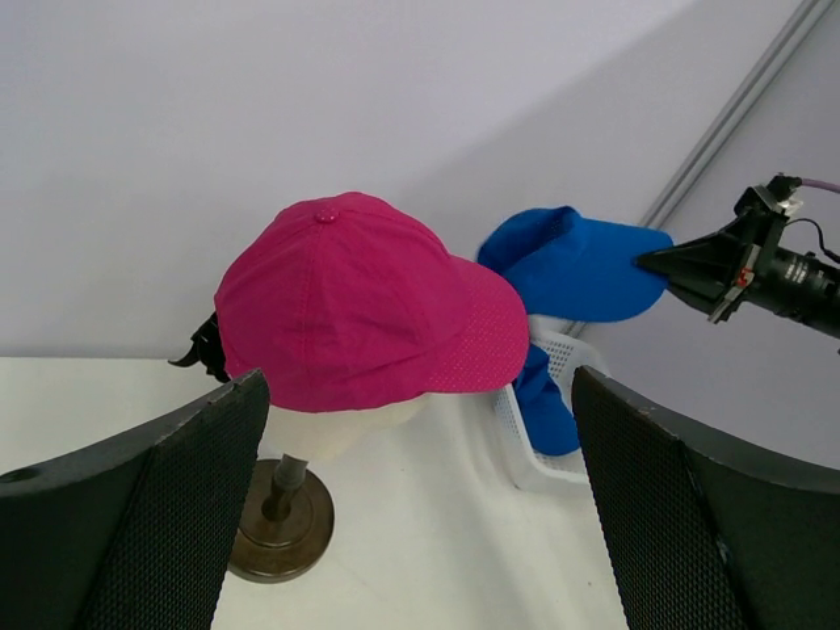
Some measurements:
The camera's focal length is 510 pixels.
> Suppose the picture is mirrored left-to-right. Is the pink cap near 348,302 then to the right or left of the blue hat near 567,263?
Right.
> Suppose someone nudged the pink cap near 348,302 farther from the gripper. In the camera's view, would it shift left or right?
Left.
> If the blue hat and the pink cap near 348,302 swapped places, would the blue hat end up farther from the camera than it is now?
No.
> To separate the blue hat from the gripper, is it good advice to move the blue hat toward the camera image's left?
No.
